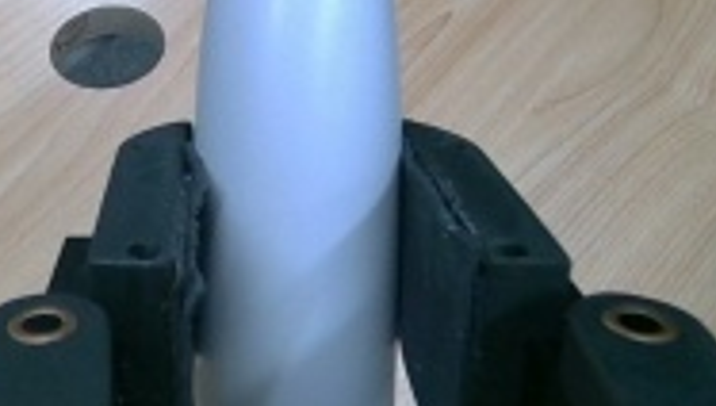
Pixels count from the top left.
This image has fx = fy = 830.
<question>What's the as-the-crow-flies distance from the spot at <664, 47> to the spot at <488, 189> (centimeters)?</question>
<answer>30.5 cm</answer>
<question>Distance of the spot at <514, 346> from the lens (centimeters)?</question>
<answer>8.1 cm</answer>
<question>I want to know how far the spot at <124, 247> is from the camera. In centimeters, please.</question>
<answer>7.6 cm</answer>
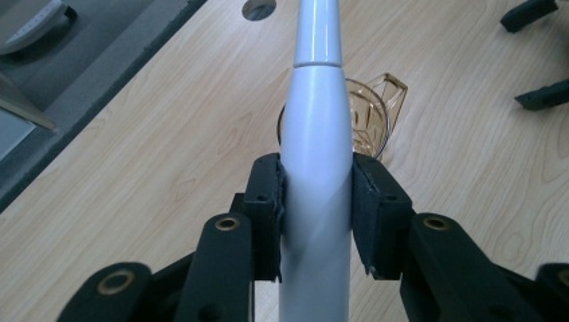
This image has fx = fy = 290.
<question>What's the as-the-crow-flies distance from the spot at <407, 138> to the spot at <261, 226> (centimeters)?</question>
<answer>25.1 cm</answer>
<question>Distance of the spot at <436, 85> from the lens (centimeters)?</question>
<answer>30.3 cm</answer>
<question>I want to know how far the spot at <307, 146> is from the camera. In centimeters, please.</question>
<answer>9.2 cm</answer>
